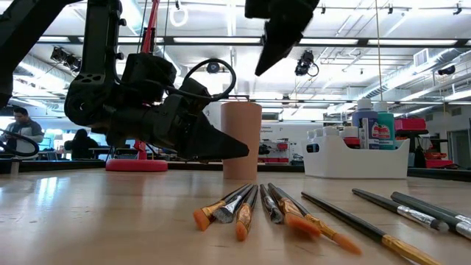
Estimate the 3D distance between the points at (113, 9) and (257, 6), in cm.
23.9
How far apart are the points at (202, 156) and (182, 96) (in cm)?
12.1
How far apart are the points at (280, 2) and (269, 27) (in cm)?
5.5
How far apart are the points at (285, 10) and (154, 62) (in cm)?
20.3
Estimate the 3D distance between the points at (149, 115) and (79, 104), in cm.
10.1
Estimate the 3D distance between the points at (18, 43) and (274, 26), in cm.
40.9
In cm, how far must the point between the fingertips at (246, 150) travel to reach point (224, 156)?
3.7
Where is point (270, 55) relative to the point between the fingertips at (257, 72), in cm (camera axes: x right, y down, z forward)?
1.9, -2.1, -2.7
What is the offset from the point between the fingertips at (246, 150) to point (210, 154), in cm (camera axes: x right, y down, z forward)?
-4.8, 0.4, -1.7
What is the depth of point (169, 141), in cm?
27.0
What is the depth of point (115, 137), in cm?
37.2
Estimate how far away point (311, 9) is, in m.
0.327
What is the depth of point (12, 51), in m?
0.386
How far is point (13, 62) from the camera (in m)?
0.397
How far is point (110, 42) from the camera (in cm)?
38.8
